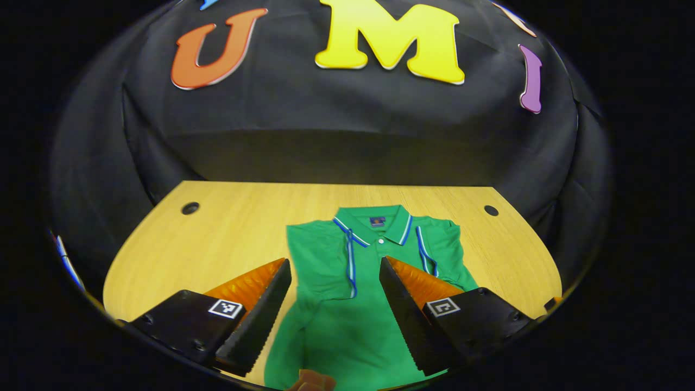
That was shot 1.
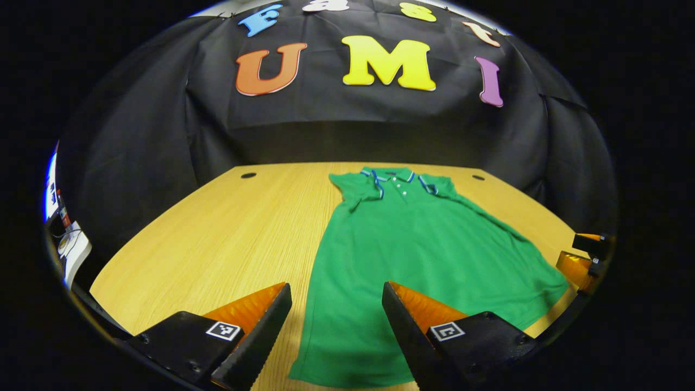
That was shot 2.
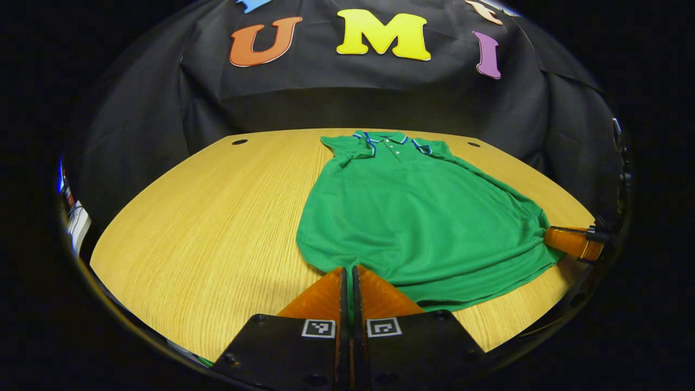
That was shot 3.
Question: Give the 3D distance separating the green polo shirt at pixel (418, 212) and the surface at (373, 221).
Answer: 6.1 cm

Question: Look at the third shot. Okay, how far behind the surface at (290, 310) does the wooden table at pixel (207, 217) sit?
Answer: 11.2 cm

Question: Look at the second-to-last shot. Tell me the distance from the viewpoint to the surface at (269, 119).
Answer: 53.0 cm

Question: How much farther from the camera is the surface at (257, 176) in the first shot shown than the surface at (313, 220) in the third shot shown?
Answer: 19.3 cm

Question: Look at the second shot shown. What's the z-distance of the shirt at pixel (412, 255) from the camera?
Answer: 23.3 cm

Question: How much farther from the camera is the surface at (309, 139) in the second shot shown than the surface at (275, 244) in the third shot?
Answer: 40.9 cm

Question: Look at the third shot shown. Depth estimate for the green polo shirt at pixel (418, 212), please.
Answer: 20.7 cm

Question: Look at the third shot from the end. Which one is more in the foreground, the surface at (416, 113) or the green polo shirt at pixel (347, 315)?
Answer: the green polo shirt at pixel (347, 315)

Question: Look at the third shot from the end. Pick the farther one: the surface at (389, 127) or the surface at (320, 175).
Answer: the surface at (320, 175)

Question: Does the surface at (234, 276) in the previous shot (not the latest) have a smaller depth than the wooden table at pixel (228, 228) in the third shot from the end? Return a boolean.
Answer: true

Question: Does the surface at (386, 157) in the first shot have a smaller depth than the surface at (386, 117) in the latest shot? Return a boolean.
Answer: true

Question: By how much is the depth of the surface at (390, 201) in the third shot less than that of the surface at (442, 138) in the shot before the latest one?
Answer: 34.0 cm

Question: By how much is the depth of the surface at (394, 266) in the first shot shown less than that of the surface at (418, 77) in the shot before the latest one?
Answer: 32.7 cm

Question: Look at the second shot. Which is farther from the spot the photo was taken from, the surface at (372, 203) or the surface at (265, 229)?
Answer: the surface at (372, 203)

